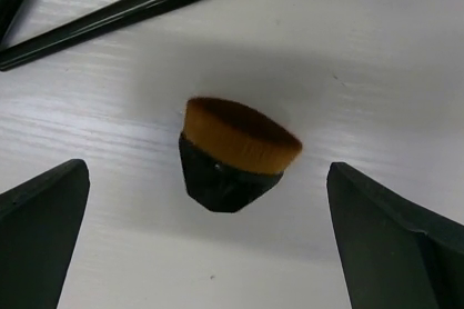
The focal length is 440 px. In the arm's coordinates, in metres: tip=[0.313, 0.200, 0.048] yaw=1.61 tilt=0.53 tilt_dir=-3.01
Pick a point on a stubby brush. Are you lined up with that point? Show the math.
Stubby brush: at (236, 152)
Going straight down, the gripper lands at: (208, 156)
Gap right in the picture ~ 0.010 m
Gap up in the picture ~ 0.003 m
Picture right, in the arm's axes = (cos(yaw), sin(yaw)) = (cos(1.61), sin(1.61)) = (-0.039, 0.999)
Picture up, in the arm's axes = (-sin(yaw), cos(yaw)) = (-0.999, -0.039)
Move = gap right * picture right + gap up * picture up = 0.010 * (-0.039, 0.999) + 0.003 * (-0.999, -0.039) = (-0.003, 0.010) m
New position = tip + move = (0.313, 0.200) + (-0.003, 0.010) = (0.310, 0.210) m
Distance to move = sqrt((-0.003)**2 + 0.010**2) = 0.010 m
Lined up (within 0.02 m)? 0.010 < 0.02, so yes
